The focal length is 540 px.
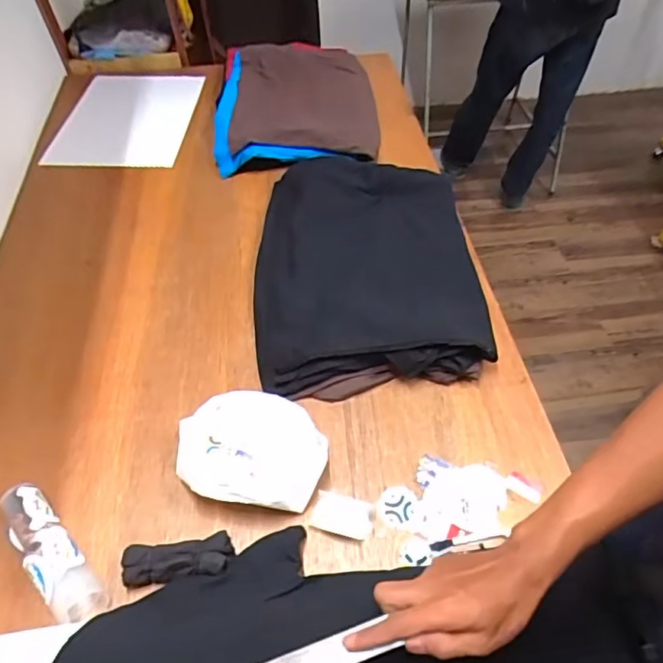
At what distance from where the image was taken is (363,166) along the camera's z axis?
112.2 centimetres

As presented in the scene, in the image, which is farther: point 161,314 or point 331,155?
point 331,155

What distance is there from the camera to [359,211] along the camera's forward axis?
1.075m

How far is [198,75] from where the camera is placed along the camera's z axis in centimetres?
148.5

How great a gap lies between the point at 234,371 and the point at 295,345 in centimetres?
12.0

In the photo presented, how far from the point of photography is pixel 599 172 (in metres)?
2.523

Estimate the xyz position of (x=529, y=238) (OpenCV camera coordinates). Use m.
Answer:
(0.834, -0.389, 2.215)

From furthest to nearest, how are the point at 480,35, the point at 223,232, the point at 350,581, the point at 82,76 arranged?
the point at 480,35, the point at 82,76, the point at 223,232, the point at 350,581

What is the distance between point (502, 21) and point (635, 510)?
86.81 inches

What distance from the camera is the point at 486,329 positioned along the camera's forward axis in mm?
851

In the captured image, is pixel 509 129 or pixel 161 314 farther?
pixel 509 129

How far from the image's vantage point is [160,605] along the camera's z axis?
1.955 feet

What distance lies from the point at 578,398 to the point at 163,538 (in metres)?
1.440

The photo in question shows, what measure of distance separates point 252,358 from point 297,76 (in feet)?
2.936

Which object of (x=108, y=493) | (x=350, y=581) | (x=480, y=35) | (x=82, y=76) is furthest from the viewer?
(x=480, y=35)

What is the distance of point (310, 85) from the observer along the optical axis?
1.474m

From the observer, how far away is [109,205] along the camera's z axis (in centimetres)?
113.4

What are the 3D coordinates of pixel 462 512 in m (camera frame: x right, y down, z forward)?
(0.172, 0.238, 0.688)

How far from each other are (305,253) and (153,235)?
309mm

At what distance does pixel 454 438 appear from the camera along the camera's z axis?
2.522 ft

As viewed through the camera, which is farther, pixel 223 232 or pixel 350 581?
pixel 223 232

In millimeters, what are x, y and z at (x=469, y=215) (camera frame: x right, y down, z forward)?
(599, -501, 2303)

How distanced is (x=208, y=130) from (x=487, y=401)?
3.123 feet
